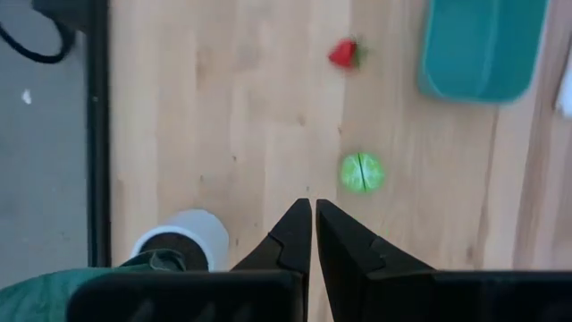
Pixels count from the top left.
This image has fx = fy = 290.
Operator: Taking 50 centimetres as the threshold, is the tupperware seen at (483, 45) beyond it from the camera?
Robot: Nope.
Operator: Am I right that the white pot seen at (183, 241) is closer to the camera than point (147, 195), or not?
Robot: Yep.
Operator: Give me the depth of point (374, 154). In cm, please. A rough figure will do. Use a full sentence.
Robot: In this image, the depth of point (374, 154) is roughly 36 centimetres.
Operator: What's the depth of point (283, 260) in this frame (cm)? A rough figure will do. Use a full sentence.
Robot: From the lens, point (283, 260) is about 6 centimetres away.
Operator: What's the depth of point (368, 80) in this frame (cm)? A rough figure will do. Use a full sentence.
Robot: Point (368, 80) has a depth from the camera of 35 centimetres.
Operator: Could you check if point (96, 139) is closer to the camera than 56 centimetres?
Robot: Yep.
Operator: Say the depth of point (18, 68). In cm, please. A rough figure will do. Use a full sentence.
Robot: The scene depth at point (18, 68) is 37 centimetres.
